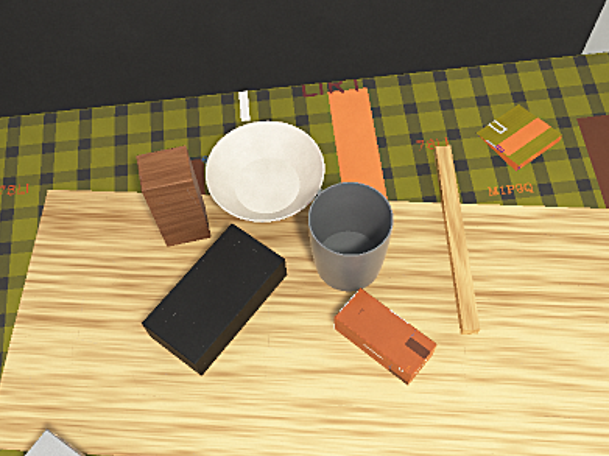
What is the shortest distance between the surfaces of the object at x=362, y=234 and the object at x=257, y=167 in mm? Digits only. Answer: 21
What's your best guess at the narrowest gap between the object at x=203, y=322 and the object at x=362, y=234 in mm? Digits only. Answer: 22
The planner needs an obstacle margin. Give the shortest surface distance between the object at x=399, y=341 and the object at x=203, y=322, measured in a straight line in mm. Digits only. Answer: 58
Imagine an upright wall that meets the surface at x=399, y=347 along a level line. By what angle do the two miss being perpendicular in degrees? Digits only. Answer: 0
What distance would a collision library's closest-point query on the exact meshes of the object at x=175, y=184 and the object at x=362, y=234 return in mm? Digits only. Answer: 85
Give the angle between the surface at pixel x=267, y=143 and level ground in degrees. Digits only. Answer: 46
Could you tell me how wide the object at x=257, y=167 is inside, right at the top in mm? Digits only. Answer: 96
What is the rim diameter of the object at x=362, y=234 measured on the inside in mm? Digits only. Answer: 60
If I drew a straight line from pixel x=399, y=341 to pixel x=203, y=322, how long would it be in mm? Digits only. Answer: 146
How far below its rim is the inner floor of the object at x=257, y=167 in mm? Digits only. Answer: 24
